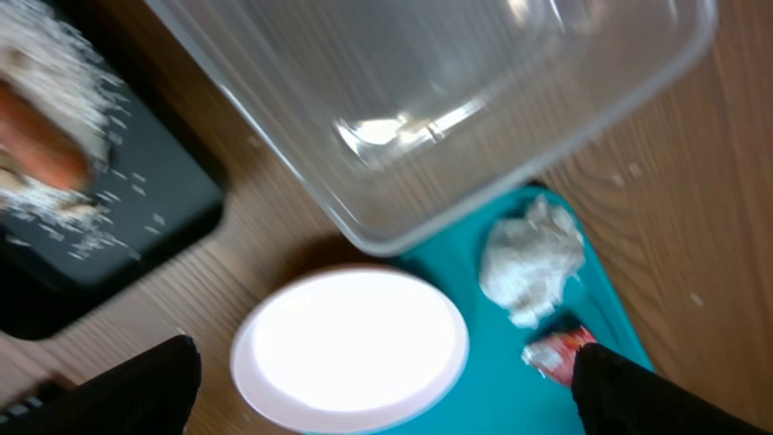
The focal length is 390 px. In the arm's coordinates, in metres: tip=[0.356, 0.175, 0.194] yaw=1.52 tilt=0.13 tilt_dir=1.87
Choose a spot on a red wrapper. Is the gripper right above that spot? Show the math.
Red wrapper: pixel (548, 354)
Going straight down, the gripper lands at: (353, 153)
Gap right in the picture ~ 0.175 m
Gap up in the picture ~ -0.189 m
Picture right, in the arm's axes = (cos(yaw), sin(yaw)) = (cos(1.52), sin(1.52)) = (0.051, 0.999)
Picture up, in the arm's axes = (-sin(yaw), cos(yaw)) = (-0.999, 0.051)
Move = gap right * picture right + gap up * picture up = 0.175 * (0.051, 0.999) + (-0.189) * (-0.999, 0.051) = (0.198, 0.165) m
Target = tip + move = (0.356, 0.175) + (0.198, 0.165) = (0.554, 0.340) m
Distance to move = sqrt(0.198**2 + 0.165**2) = 0.258 m
Lined up (within 0.02 m)? 0.258 >= 0.02, so no
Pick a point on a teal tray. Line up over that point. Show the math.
Teal tray: pixel (503, 400)
Going straight down, the gripper lands at: (353, 153)
Gap right in the picture ~ 0.144 m
Gap up in the picture ~ -0.257 m
Picture right, in the arm's axes = (cos(yaw), sin(yaw)) = (cos(1.52), sin(1.52)) = (0.051, 0.999)
Picture up, in the arm's axes = (-sin(yaw), cos(yaw)) = (-0.999, 0.051)
Move = gap right * picture right + gap up * picture up = 0.144 * (0.051, 0.999) + (-0.257) * (-0.999, 0.051) = (0.264, 0.131) m
Target = tip + move = (0.356, 0.175) + (0.264, 0.131) = (0.620, 0.306) m
Distance to move = sqrt(0.264**2 + 0.131**2) = 0.295 m
Lined up already (within 0.02 m)? 0.295 >= 0.02, so no
